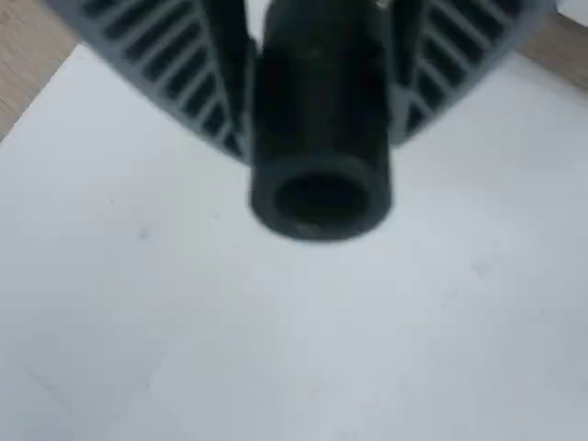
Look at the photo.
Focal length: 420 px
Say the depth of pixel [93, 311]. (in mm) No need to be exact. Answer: Approximately 242 mm
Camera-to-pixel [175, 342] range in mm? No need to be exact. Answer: Approximately 252 mm
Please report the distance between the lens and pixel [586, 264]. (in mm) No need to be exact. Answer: Approximately 291 mm
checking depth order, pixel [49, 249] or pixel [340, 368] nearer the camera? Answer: Pixel [49, 249]
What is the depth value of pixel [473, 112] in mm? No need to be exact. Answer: Approximately 260 mm
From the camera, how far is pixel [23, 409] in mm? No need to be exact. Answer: Approximately 244 mm
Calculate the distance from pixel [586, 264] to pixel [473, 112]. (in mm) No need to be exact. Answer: Approximately 138 mm
